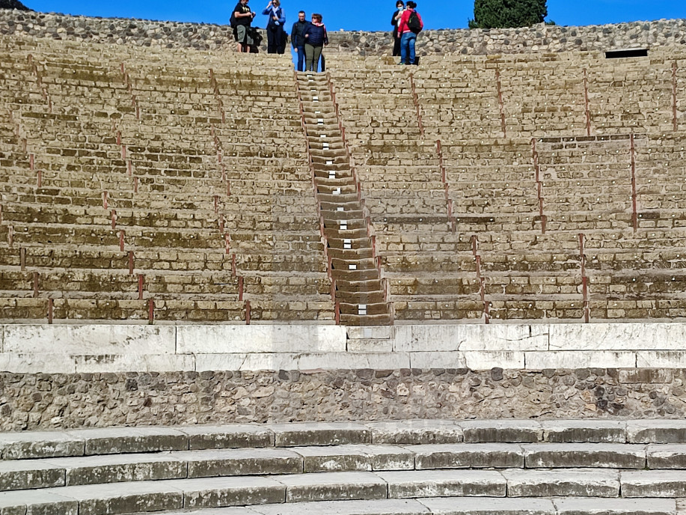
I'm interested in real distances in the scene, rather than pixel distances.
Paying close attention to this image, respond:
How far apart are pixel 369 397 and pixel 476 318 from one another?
2030mm

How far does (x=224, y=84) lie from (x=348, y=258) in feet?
25.9

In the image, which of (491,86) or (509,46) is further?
(509,46)

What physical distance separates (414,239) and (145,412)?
543cm

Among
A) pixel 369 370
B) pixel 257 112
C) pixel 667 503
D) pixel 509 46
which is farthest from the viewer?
pixel 509 46

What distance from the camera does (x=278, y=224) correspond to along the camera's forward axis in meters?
15.3

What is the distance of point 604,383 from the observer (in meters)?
12.0

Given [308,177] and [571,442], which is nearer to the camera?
[571,442]

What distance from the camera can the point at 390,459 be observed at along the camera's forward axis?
33.5ft

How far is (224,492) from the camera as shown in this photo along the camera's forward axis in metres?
9.08

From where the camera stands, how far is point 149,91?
809 inches

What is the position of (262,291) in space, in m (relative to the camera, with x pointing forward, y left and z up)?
(13.23, 1.07, -0.46)

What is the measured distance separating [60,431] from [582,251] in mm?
7621

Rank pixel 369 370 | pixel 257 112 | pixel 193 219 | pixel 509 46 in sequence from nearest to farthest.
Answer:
pixel 369 370 < pixel 193 219 < pixel 257 112 < pixel 509 46

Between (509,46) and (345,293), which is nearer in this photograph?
(345,293)

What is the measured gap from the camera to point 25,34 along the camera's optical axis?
79.7 ft

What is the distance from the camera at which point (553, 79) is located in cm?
2171

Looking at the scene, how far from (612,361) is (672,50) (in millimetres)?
12855

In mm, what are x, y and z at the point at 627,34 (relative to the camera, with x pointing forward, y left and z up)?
(24570, -7096, 5574)

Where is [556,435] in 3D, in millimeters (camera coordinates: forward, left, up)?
(11012, -2395, -1996)

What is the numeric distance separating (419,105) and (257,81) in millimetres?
3709

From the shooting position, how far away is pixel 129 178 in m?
16.5

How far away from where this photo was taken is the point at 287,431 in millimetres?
10755
